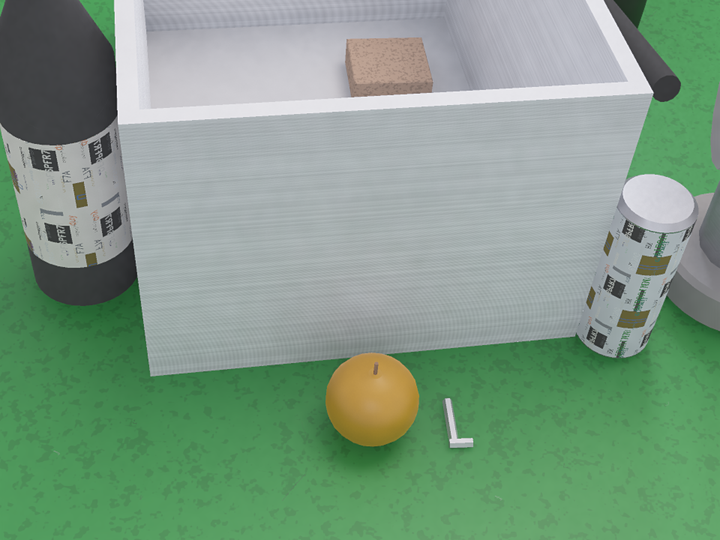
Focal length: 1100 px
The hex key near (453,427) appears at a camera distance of 28.5 in.
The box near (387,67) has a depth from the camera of 37.2 in.
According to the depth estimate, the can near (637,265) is 27.8 in from the camera.
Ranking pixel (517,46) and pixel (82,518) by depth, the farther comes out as pixel (517,46).
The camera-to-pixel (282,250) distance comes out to 26.6 in.
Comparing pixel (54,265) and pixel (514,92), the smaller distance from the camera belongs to pixel (514,92).
